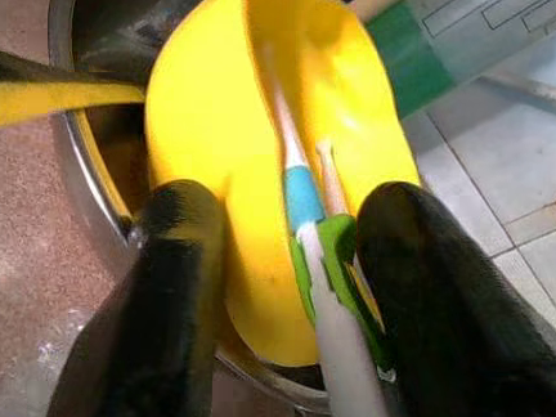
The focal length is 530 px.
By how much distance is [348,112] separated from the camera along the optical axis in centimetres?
19.8

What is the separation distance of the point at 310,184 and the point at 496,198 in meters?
0.444

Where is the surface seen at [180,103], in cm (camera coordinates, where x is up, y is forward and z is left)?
(2.4, 11.6, 2.2)

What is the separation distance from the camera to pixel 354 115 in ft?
0.650

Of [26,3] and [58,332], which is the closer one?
[58,332]

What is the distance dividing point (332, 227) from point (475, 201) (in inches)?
17.56

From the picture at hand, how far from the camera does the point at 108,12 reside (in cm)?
14.3

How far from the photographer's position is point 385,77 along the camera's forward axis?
197 mm

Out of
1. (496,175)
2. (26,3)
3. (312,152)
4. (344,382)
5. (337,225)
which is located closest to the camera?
(344,382)

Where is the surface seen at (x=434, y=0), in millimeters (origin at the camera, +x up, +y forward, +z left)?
(104, 257, -79)

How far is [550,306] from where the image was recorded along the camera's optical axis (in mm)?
552

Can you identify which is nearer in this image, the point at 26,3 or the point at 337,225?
the point at 337,225

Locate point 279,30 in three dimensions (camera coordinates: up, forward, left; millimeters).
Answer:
(61, 175, -1)

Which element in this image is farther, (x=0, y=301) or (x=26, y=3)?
(x=26, y=3)

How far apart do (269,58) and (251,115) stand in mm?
76

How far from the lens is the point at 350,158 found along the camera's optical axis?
19.6cm

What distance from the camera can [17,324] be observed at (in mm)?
100

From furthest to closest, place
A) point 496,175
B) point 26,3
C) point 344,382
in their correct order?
point 496,175 → point 26,3 → point 344,382

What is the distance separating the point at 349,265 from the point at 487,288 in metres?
0.028

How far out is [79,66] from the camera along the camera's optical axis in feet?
0.427

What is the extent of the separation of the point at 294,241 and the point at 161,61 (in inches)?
2.42

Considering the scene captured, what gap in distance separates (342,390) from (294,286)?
2.6 cm

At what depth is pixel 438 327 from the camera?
0.067 m
